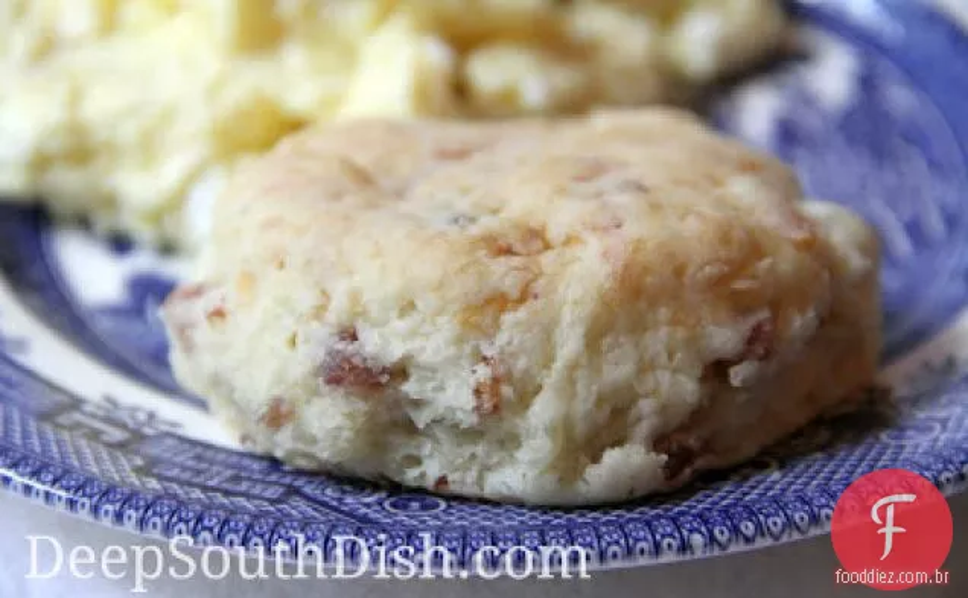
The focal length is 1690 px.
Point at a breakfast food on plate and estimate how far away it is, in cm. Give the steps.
Pixel: (524, 305)
Endpoints: (165, 311), (877, 305)
Size in pixels = sqrt((877 - 165)^2 + (311 - 305)^2) = 712 px
Physical size ≈ 7.0 cm
Distance = focal length * physical size / size in pixels = 1690 * 7.0 / 712 = 16.6 cm
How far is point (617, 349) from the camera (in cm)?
16.1
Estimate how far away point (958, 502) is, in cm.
16.3
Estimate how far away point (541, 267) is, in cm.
16.4
